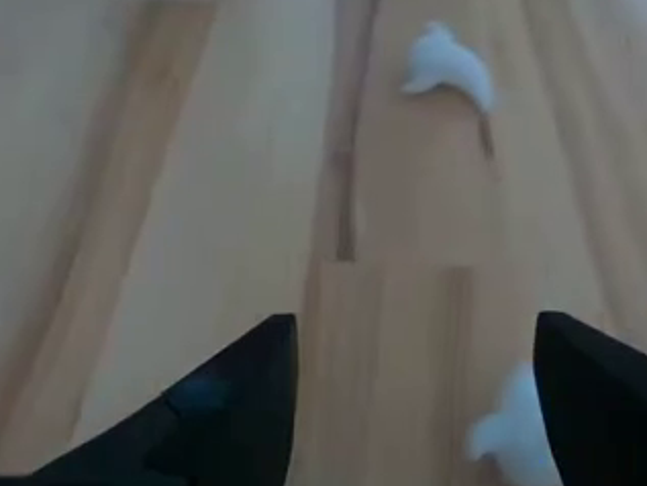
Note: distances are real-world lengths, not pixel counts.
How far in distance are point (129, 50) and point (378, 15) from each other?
0.090m

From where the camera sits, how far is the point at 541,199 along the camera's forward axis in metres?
0.177

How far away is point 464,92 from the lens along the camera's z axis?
21.0 cm

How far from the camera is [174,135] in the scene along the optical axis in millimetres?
196

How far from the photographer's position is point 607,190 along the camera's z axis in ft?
0.589

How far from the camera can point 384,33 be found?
0.234m

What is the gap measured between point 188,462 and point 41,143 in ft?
0.513

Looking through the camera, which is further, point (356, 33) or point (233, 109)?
point (356, 33)

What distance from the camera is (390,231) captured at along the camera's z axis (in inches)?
6.69

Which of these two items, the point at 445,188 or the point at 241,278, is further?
the point at 445,188

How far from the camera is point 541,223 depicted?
0.171 meters

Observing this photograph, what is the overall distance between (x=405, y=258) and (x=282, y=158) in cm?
4.9

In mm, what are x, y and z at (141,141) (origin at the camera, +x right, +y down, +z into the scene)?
(-53, -29, 194)

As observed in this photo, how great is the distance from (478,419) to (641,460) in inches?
2.49

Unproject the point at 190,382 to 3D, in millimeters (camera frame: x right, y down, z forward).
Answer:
(-16, 17, 80)

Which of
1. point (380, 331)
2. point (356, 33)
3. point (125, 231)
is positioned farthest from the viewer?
point (356, 33)

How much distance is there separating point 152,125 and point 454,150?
0.089m

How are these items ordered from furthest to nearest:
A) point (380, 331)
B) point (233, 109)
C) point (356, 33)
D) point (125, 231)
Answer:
point (356, 33)
point (233, 109)
point (125, 231)
point (380, 331)

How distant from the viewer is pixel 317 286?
0.158 meters

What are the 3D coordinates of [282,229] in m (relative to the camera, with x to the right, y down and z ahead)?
(-0.010, -0.003, 0.170)

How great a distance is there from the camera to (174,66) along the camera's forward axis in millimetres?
220

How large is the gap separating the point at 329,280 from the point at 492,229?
4.5cm

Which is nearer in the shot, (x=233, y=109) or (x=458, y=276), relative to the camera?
(x=458, y=276)
